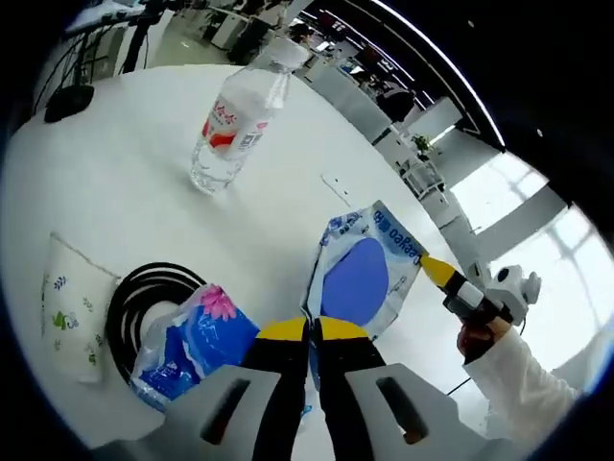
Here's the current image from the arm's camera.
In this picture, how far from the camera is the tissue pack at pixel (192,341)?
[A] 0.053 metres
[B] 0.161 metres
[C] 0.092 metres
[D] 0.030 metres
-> [C]
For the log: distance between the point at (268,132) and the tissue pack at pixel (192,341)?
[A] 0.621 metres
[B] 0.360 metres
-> [B]
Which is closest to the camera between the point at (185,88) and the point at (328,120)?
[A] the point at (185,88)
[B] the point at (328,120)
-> [A]
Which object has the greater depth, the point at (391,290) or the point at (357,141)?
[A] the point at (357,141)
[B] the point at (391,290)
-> [A]
